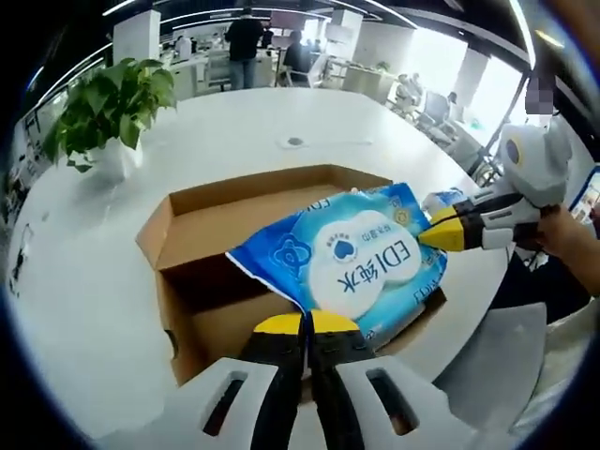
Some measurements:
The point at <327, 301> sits 4.7in from the camera.
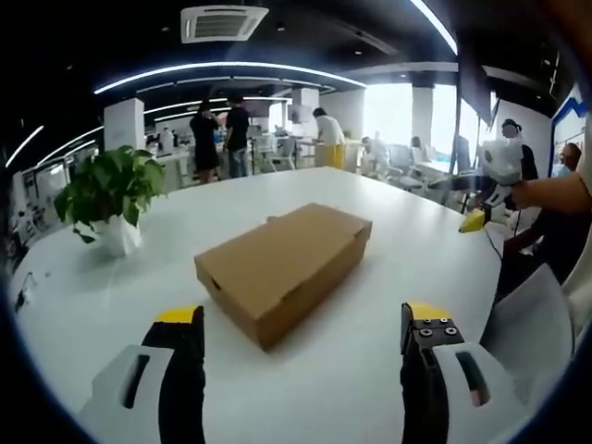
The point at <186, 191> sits 34.0in from the camera.
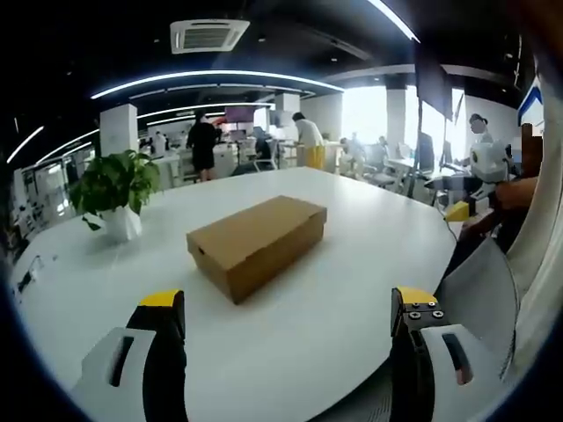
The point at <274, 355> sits 8.1in from the camera.
